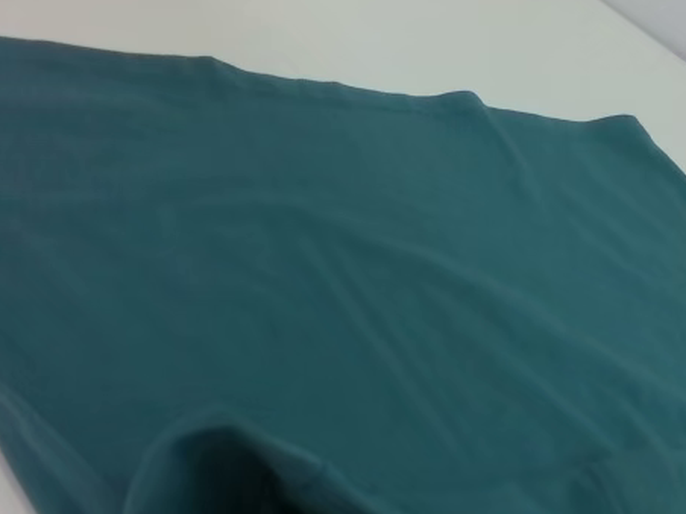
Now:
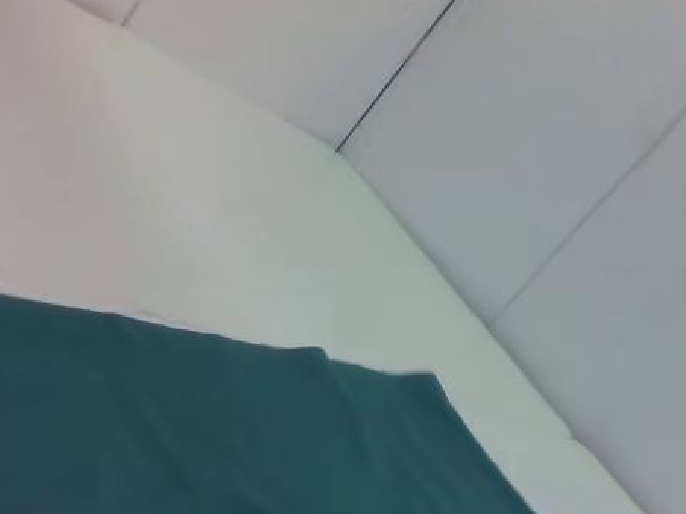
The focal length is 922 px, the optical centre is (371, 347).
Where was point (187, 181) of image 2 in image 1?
[380, 62]
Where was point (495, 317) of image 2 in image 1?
out of view
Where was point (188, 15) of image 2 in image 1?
out of view
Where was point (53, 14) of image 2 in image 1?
out of view
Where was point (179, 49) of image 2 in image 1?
out of view
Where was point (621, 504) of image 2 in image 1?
out of view
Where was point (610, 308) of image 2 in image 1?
out of view
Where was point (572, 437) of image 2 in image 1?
out of view
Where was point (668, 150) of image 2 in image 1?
out of view
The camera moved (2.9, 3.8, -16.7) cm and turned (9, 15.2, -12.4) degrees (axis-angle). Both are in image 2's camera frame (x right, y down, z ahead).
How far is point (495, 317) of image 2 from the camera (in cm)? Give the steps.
Match in image 1: out of view, so can't triangulate
Depth by eye ≈ 116.7 cm
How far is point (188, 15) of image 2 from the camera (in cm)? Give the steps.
Match in image 1: out of view, so can't triangulate
Depth by eye ≈ 111.8 cm
